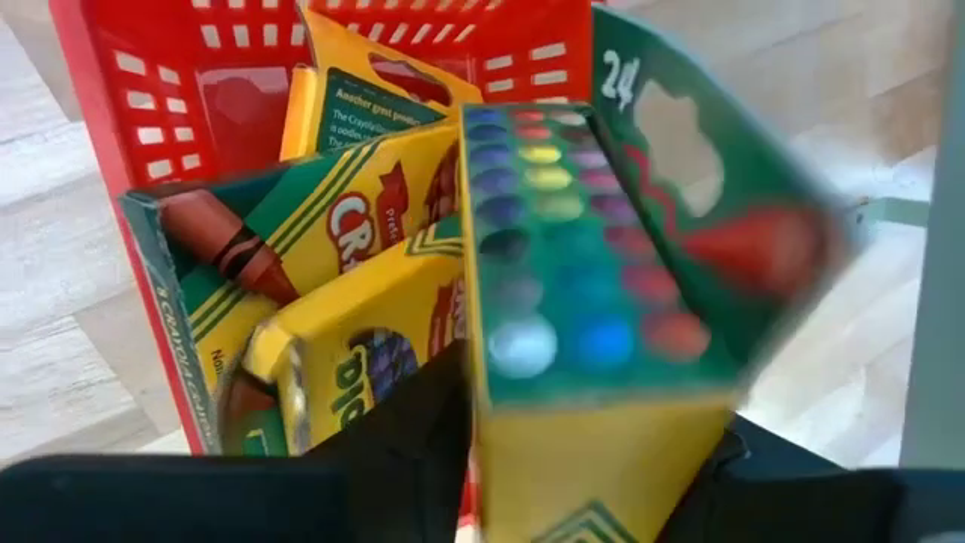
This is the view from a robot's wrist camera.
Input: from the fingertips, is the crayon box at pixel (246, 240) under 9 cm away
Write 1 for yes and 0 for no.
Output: 1
